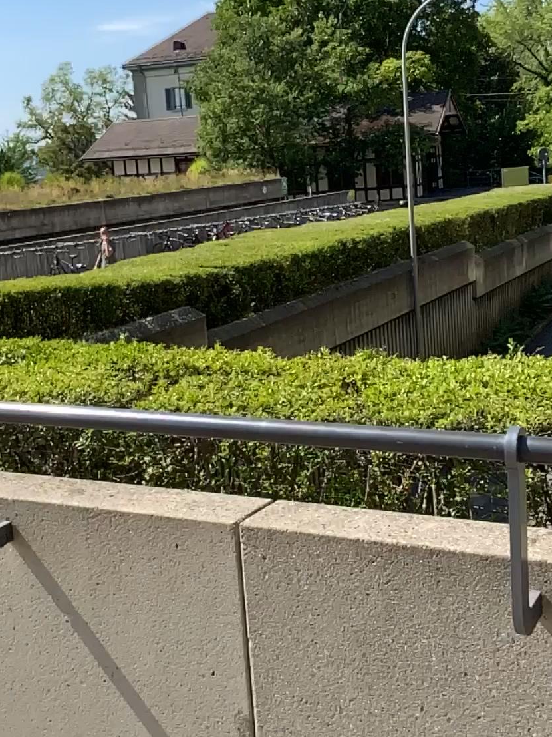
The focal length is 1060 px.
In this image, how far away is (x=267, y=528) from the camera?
236 centimetres

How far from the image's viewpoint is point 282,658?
2385mm

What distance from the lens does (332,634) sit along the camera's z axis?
2.31 meters

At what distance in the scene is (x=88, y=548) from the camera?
2594 mm

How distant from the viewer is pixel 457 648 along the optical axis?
2.18 metres

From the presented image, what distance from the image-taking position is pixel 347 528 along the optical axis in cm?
226

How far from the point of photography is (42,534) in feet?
8.73

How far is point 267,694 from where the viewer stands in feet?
7.96
